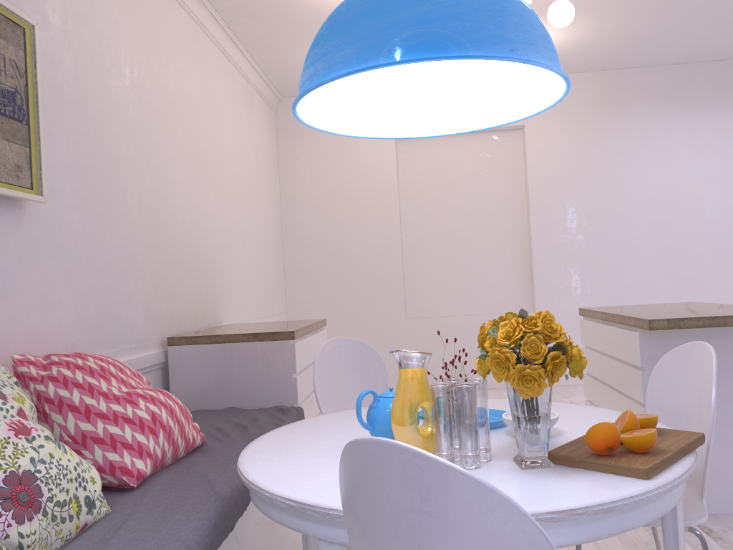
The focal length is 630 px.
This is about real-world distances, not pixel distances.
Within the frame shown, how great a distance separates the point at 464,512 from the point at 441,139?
5.72 meters

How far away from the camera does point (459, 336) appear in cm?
605

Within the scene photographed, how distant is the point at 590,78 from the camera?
597cm

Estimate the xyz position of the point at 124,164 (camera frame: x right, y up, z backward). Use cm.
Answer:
(-112, 51, -295)

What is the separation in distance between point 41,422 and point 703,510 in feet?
6.03

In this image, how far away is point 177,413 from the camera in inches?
84.6

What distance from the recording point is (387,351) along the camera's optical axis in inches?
241

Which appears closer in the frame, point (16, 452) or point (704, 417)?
point (16, 452)

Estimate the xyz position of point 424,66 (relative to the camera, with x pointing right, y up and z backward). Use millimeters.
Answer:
(141, 505, -1537)

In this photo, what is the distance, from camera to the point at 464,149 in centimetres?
620

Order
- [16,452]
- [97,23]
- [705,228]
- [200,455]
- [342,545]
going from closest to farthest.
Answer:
[342,545], [16,452], [200,455], [97,23], [705,228]

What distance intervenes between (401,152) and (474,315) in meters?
1.74

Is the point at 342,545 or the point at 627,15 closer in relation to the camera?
the point at 342,545

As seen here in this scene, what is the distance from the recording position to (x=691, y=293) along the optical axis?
586cm

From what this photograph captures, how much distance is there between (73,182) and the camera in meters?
2.50

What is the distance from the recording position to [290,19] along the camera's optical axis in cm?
444

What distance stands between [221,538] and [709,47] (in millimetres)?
5762

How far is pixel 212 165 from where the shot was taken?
421 centimetres

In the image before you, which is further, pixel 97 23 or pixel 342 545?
pixel 97 23

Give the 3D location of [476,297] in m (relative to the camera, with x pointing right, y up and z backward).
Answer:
(1.07, -0.22, -6.17)

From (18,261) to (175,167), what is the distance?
154cm

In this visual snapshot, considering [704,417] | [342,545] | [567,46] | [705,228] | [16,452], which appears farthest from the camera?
[705,228]

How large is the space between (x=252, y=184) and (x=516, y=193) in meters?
2.57
